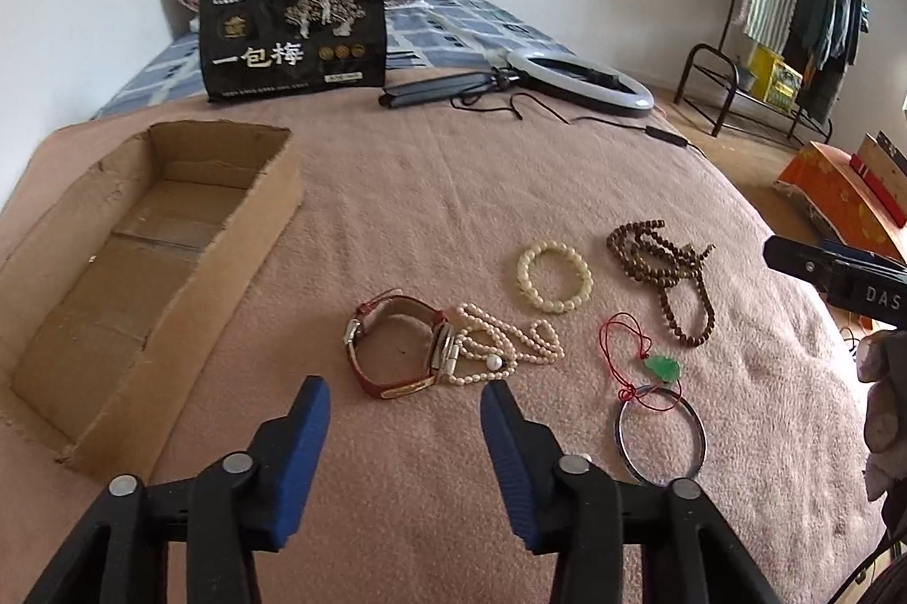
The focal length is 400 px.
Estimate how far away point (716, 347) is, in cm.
22.8
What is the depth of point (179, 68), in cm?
63.3
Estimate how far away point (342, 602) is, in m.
0.136
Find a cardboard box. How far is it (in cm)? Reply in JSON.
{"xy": [89, 338], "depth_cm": 20.9}
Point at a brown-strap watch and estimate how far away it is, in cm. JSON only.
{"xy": [391, 303], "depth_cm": 22.9}
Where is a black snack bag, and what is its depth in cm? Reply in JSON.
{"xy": [304, 35], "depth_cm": 41.0}
